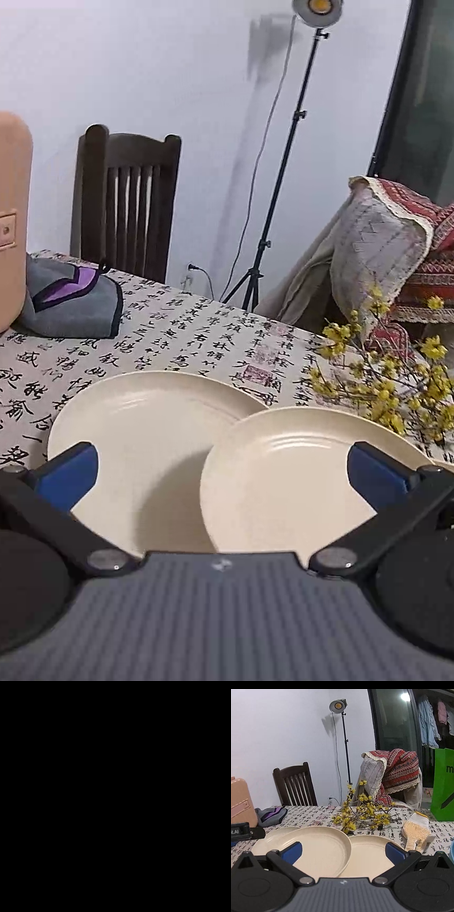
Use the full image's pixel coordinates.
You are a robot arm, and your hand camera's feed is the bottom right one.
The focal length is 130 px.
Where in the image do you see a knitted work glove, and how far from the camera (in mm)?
(416, 833), 321 mm

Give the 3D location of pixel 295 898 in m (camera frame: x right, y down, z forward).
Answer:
(-0.019, 0.039, 0.038)

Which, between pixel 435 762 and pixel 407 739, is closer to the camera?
pixel 435 762

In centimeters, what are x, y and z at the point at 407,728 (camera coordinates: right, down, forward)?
(96.8, -111.9, 152.1)

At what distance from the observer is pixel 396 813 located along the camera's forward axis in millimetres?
497

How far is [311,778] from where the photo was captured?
117.0cm

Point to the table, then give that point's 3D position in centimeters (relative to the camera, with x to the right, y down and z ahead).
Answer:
(312,812), at (-14.0, 5.5, 59.4)

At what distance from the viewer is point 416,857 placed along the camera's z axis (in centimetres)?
7.1

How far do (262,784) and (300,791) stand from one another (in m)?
0.38

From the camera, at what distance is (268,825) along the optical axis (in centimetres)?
49.9

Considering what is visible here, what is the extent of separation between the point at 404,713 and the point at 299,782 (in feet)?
5.92

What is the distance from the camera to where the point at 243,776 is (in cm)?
56.0

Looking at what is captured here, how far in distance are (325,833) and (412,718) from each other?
80.69 inches

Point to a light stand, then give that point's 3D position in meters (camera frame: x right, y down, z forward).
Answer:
(347, 752), at (0.060, -0.641, 1.602)

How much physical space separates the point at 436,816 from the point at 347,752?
1.42m

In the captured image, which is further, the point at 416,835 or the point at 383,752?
the point at 383,752

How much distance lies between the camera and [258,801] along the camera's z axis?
67.4cm

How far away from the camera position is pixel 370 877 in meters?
0.23

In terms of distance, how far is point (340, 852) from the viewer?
271 millimetres

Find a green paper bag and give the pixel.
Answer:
(452,784)

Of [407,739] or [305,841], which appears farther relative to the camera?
[407,739]
